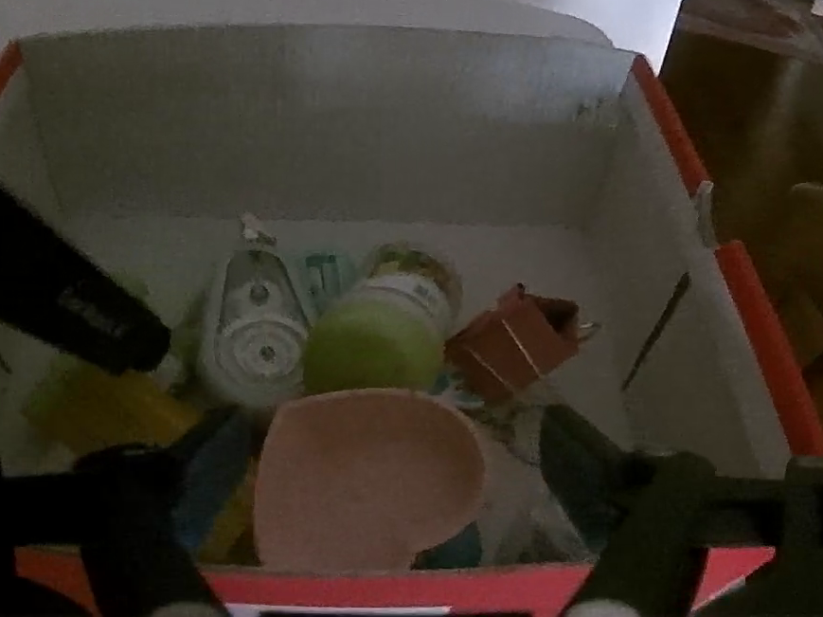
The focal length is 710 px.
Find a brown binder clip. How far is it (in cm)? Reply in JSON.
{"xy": [519, 340], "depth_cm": 24.8}
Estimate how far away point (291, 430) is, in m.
0.205
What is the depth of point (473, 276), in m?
0.326
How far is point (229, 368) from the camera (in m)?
0.244
